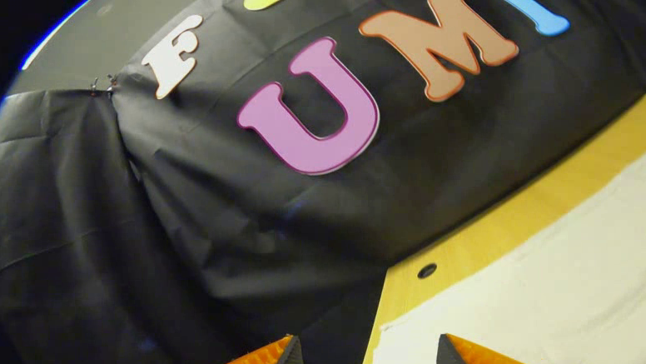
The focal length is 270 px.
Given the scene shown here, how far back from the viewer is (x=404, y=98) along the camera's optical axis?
0.663m

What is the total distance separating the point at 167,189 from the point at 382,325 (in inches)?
31.48

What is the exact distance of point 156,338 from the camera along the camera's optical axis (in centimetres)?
54.0

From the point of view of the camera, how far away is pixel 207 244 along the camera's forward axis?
805 millimetres

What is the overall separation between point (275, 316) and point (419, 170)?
730 millimetres

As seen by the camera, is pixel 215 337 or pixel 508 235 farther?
pixel 215 337

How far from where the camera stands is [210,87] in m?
0.748

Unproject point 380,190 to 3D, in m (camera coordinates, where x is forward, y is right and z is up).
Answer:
(0.732, 0.161, -0.025)

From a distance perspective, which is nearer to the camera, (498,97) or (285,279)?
(498,97)

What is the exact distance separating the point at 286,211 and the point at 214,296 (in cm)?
46.3

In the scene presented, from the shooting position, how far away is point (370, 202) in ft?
2.434

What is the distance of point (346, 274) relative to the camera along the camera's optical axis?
783 mm

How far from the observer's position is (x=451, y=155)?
0.667m

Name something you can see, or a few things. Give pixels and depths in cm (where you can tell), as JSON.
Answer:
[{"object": "table", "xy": [501, 224], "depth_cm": 51.9}, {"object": "black cloth wall", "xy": [301, 220], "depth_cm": 76.6}, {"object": "trousers", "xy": [585, 270]}]

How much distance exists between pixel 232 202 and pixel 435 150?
2.015ft

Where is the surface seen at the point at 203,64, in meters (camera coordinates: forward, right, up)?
(0.744, -0.406, 0.454)

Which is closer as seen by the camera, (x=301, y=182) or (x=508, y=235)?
(x=508, y=235)

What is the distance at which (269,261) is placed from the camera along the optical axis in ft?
2.613
